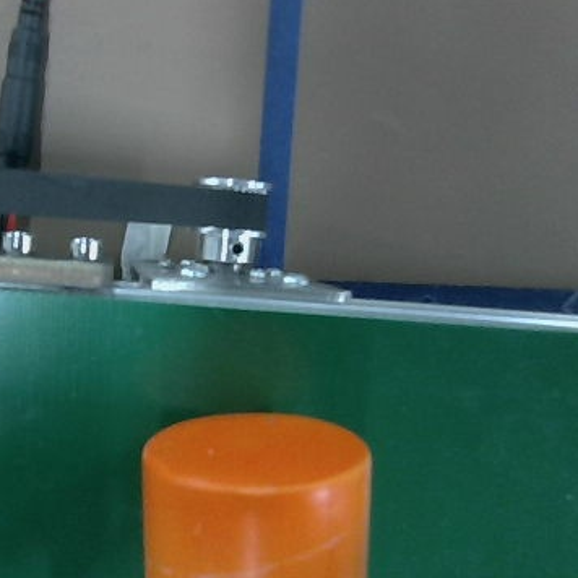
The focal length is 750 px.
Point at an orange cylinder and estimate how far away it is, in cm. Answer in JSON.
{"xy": [255, 499], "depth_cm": 13.0}
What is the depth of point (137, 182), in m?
0.181
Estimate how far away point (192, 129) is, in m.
0.229
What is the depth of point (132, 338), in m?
0.166
